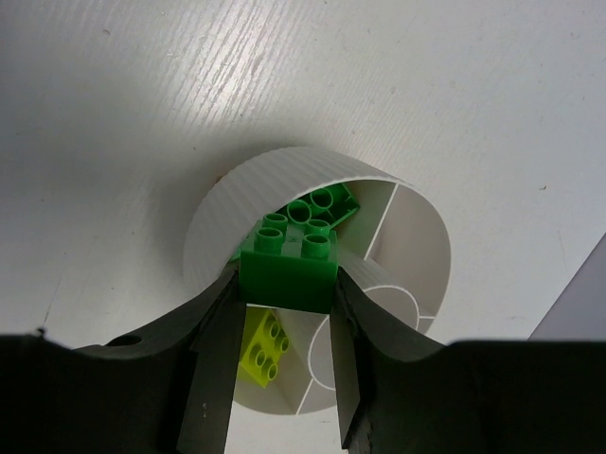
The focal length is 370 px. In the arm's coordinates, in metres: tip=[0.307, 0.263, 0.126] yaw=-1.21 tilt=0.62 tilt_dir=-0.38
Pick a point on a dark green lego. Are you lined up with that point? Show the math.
Dark green lego: pixel (289, 264)
Going straight down, the gripper lands at: (287, 273)
Error right in the picture ≈ -0.008 m
Error up in the picture ≈ 0.018 m
Picture right, in the arm's axes = (cos(yaw), sin(yaw)) = (cos(-1.21), sin(-1.21)) = (0.353, -0.936)
Picture up, in the arm's axes = (-sin(yaw), cos(yaw)) = (0.936, 0.353)
Move = error right × picture right + error up × picture up = -0.008 × (0.353, -0.936) + 0.018 × (0.936, 0.353) = (0.014, 0.014) m
New position = tip + move = (0.307, 0.263) + (0.014, 0.014) = (0.321, 0.277) m
Length of the move = √(0.014² + 0.014²) = 0.01980 m
Lined up (within 0.02 m)? 0.01980 < 0.02, so yes
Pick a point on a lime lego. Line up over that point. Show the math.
Lime lego: pixel (262, 347)
Going straight down, the gripper lands at: (287, 273)
Error right in the picture ≈ -0.006 m
Error up in the picture ≈ -0.055 m
Picture right, in the arm's axes = (cos(yaw), sin(yaw)) = (cos(-1.21), sin(-1.21)) = (0.353, -0.936)
Picture up, in the arm's axes = (-sin(yaw), cos(yaw)) = (0.936, 0.353)
Move = error right × picture right + error up × picture up = -0.006 × (0.353, -0.936) + (-0.055) × (0.936, 0.353) = (-0.054, -0.014) m
New position = tip + move = (0.307, 0.263) + (-0.054, -0.014) = (0.253, 0.249) m
Length of the move = √((-0.054)² + (-0.014)²) = 0.056 m
Lined up to begin with (within 0.02 m)? 0.056 ≥ 0.02, so no
